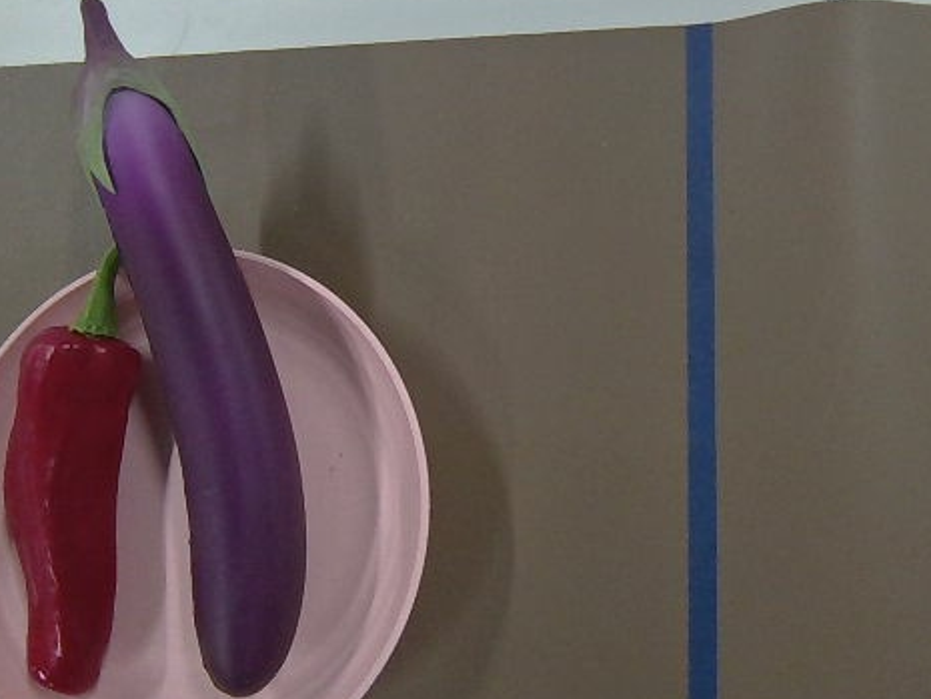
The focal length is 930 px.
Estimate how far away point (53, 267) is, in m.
0.408
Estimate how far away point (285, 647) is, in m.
0.320
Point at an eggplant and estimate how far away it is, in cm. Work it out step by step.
Pixel: (219, 381)
Edges: (130, 56), (278, 669)
Size in pixels = √((278 − 130)² + (669 − 56)²) = 631 px
Physical size ≈ 22.2 cm
Distance from the camera = focal length × physical size ÷ size in pixels = 930 × 22.2 ÷ 631 = 32.7 cm
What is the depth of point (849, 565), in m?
0.325
